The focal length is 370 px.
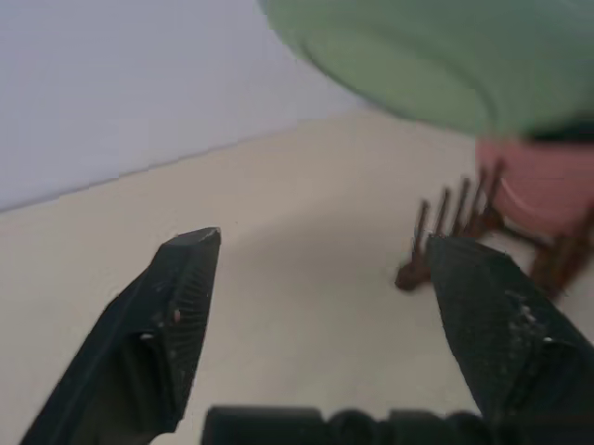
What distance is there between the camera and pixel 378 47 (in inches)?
6.52

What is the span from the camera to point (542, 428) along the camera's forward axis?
2.02 inches

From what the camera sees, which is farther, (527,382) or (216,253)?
(216,253)

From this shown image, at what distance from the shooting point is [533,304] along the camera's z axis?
0.066 m

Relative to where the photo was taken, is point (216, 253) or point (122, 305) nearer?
point (122, 305)

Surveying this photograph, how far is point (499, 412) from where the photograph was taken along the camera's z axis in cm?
7.0

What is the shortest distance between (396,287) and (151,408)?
0.955 ft

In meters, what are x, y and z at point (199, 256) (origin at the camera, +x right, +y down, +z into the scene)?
(-0.022, 0.007, 0.081)

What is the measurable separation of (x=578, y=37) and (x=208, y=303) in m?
0.161

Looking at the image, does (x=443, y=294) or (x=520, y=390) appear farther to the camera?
(x=443, y=294)

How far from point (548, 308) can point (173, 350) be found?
0.068 m

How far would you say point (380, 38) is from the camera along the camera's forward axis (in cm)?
16.1

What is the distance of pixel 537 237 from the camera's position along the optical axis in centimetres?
36.7

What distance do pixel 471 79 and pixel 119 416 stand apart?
0.175 m

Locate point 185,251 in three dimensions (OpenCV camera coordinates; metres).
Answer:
(-0.024, 0.006, 0.079)

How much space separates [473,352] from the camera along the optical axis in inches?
3.08

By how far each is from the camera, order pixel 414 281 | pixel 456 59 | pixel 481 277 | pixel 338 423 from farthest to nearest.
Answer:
pixel 414 281 > pixel 456 59 > pixel 481 277 > pixel 338 423

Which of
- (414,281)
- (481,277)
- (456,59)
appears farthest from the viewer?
(414,281)

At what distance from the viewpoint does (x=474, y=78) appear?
0.521 ft

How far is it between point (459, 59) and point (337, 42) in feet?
0.187

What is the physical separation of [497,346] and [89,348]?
73mm

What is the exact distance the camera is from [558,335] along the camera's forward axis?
6.1 centimetres

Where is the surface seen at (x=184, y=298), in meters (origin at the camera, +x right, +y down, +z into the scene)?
(-0.022, 0.015, 0.071)
